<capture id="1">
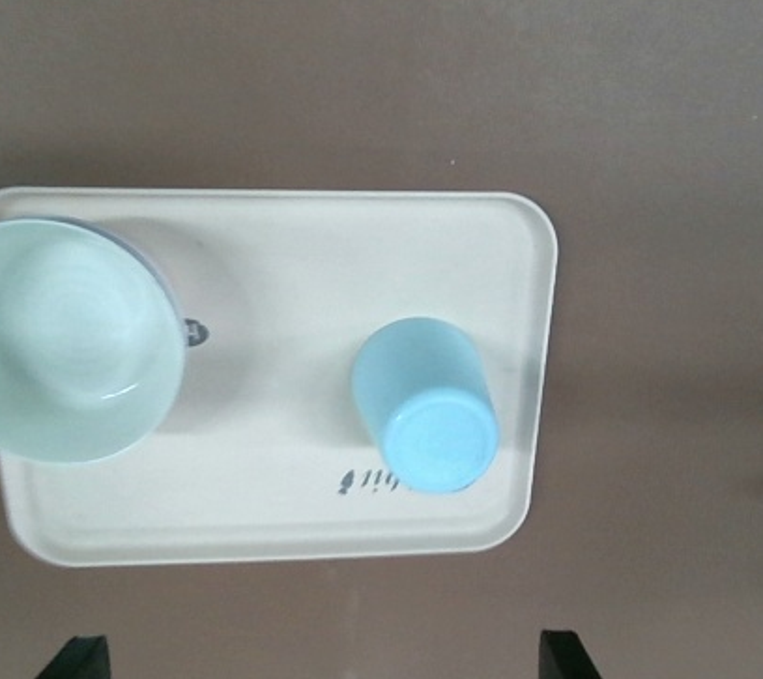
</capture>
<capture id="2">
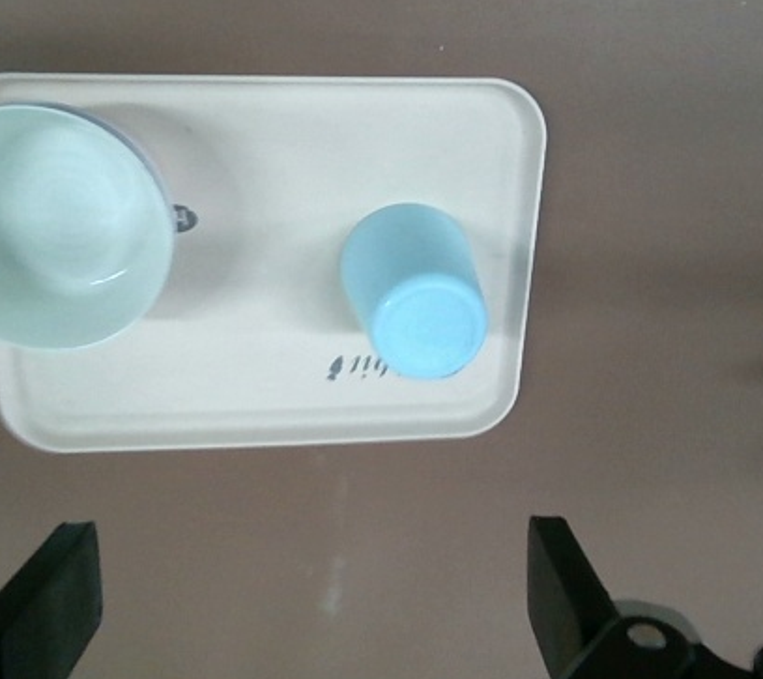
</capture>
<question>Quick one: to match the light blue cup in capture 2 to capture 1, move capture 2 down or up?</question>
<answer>down</answer>
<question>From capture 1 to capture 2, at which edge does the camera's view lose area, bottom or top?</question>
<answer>top</answer>
